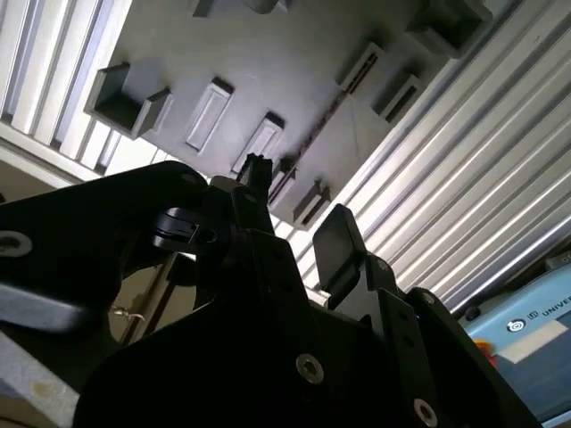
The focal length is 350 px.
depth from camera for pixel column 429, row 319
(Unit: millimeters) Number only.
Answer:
102
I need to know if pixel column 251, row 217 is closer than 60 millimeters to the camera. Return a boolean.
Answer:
false
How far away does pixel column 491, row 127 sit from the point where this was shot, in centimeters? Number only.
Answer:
28.3
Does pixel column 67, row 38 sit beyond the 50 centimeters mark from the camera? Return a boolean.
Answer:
false
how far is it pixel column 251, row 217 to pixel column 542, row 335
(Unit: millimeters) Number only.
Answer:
380
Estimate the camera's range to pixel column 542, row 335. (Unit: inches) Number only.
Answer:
13.7
